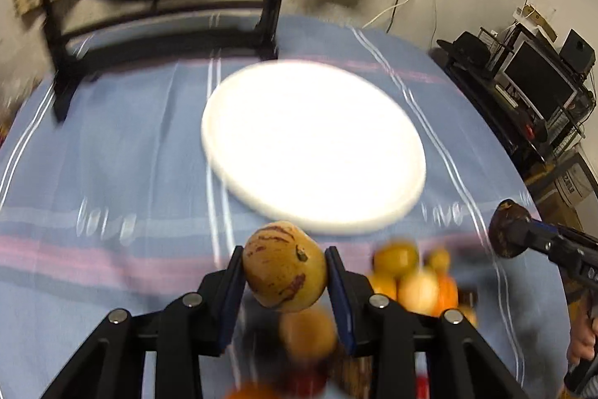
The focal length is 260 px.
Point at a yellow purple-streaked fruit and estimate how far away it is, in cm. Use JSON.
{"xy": [284, 265], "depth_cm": 9.9}
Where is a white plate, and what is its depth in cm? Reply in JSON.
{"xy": [313, 143], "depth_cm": 29.0}
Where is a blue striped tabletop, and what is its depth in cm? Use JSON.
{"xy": [98, 172], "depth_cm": 22.3}
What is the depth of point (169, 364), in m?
0.048
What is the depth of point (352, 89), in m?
0.337
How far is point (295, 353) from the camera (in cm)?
15.6
